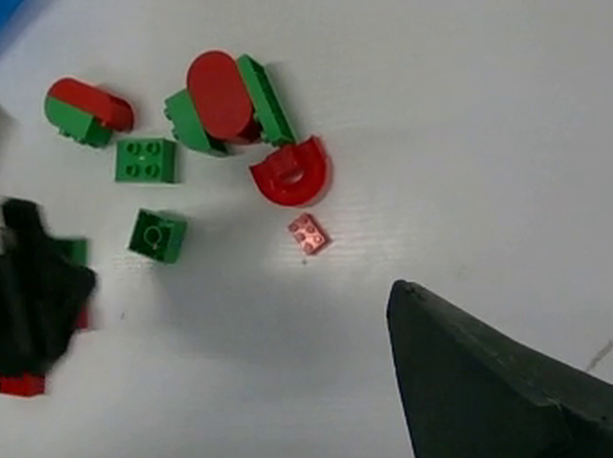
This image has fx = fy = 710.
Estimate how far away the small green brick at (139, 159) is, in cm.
52.6
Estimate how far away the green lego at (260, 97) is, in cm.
47.3
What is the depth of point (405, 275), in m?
0.45
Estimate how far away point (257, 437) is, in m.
0.48
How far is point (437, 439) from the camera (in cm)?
11.6
